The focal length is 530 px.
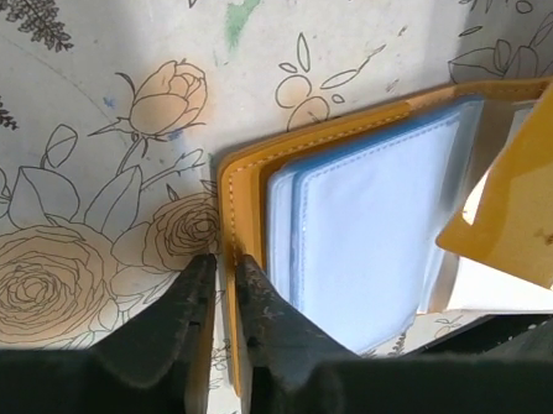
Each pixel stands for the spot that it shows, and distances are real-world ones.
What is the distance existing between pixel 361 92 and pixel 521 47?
57 millimetres

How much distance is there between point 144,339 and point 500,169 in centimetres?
11.5

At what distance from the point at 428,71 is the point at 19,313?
125mm

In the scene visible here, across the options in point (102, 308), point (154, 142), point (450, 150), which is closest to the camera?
point (154, 142)

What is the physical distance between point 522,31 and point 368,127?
5.7 cm

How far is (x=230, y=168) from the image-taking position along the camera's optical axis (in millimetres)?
129

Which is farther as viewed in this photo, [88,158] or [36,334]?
[36,334]

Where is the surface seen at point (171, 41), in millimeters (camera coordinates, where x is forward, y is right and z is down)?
(107, -22, -34)

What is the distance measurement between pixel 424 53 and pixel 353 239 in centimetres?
5.5

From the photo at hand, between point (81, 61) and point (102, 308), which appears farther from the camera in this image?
point (102, 308)

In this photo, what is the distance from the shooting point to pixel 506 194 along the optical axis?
160mm

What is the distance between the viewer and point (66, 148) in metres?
0.109

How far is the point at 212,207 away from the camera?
13.9cm

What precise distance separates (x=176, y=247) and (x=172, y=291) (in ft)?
0.105

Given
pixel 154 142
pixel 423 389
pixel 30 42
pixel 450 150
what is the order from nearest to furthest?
pixel 423 389, pixel 30 42, pixel 154 142, pixel 450 150

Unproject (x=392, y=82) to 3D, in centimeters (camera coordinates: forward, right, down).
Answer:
(14.5, 3.1, -3.3)

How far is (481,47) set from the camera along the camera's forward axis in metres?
0.154

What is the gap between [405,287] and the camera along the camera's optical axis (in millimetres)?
189

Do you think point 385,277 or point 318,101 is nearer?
point 318,101

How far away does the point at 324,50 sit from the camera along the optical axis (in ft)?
0.418

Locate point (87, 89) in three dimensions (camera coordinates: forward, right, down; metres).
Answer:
(0.104, -0.038, -0.024)

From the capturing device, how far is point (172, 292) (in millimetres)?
109

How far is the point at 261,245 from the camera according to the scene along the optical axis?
0.147m
